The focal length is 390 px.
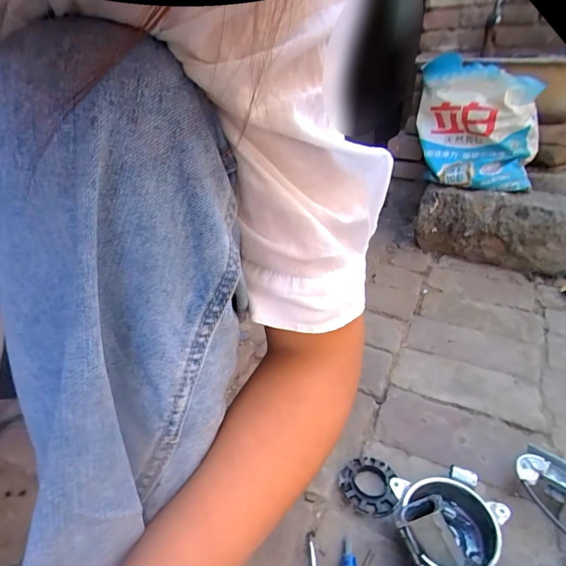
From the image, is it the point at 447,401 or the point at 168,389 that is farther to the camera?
the point at 447,401

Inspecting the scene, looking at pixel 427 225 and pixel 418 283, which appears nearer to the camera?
pixel 418 283

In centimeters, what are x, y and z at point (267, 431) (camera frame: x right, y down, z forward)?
(-0.9, 8.9, 23.2)

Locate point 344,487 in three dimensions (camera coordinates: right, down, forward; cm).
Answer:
(8.0, 26.7, 50.4)

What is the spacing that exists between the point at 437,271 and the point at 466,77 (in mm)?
523

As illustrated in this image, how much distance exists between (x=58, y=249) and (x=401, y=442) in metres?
0.54

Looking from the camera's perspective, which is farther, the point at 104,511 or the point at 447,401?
the point at 447,401

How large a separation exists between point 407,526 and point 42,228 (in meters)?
0.45

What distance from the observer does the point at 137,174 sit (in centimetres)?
14.8

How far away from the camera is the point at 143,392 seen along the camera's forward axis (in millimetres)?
181

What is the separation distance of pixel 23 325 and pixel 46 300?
0.068 ft

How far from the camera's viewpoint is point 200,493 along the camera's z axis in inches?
8.43

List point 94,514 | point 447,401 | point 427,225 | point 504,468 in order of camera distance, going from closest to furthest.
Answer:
1. point 94,514
2. point 504,468
3. point 447,401
4. point 427,225

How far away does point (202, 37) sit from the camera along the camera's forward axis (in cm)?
15.3

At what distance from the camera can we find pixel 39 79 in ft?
0.46

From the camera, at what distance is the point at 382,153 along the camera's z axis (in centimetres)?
21.3

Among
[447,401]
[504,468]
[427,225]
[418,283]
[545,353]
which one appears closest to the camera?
[504,468]

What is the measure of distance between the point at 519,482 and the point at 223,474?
0.46 m

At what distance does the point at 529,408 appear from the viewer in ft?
2.07

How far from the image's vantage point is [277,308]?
223mm

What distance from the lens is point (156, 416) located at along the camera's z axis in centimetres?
18.7

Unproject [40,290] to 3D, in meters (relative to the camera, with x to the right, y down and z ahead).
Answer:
(-0.100, 0.003, 0.160)

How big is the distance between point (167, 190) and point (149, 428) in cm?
11.6
